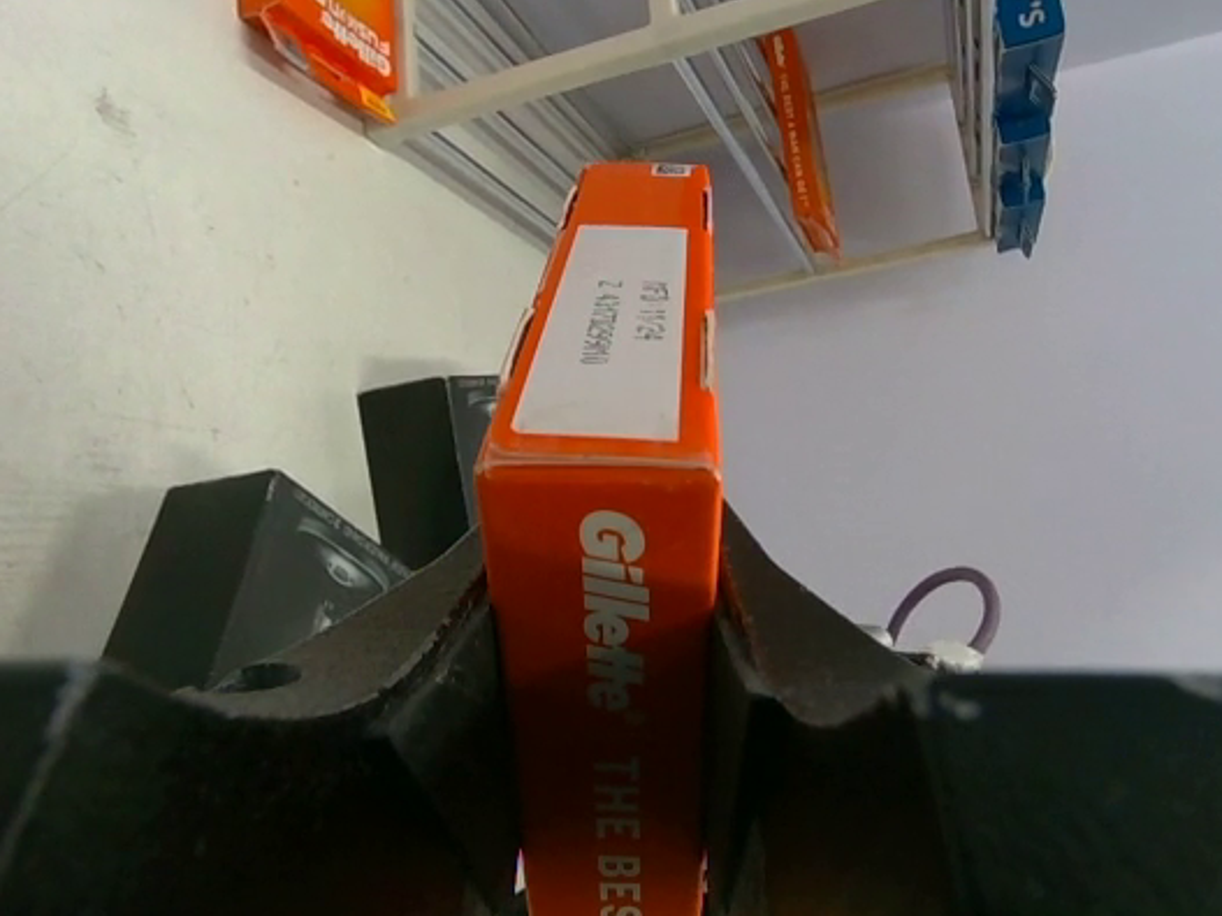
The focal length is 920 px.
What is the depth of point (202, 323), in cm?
39.1
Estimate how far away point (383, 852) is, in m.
0.06
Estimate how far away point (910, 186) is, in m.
0.90
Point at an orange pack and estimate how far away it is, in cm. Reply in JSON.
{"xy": [599, 467], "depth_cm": 9.0}
